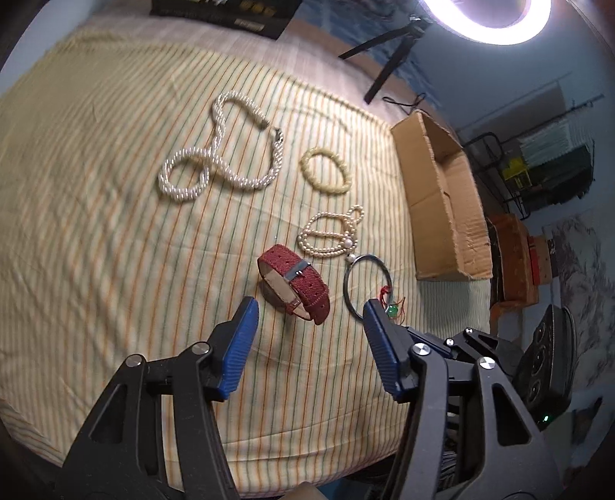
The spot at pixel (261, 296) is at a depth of 18.1 cm.
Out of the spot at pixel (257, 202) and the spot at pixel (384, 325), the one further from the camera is the spot at pixel (257, 202).
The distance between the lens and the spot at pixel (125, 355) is 11.5 cm.
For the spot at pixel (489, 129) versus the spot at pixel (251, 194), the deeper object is the spot at pixel (489, 129).
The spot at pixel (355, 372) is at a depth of 20.7 cm.
